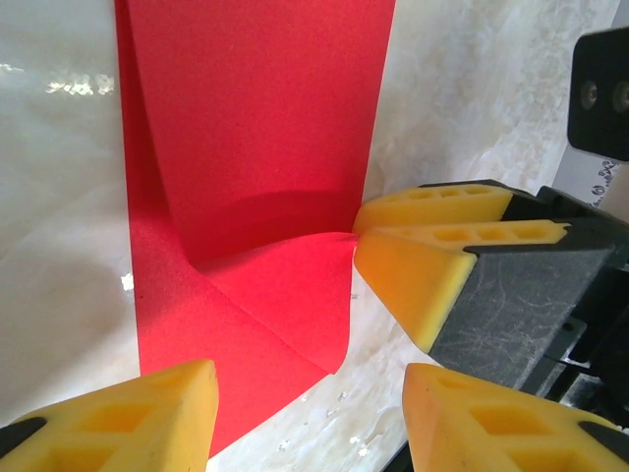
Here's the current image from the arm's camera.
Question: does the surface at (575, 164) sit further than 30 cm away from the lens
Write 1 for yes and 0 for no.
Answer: 1

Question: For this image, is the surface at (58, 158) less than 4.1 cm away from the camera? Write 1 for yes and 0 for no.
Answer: 0

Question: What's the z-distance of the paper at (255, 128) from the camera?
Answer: Roughly 10.8 cm

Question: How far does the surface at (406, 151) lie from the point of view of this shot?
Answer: Roughly 17.6 cm

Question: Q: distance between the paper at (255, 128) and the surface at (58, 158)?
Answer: Roughly 5.0 cm

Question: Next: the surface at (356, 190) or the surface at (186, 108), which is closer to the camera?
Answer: The surface at (186, 108)

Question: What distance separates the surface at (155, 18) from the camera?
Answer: Roughly 7.9 cm

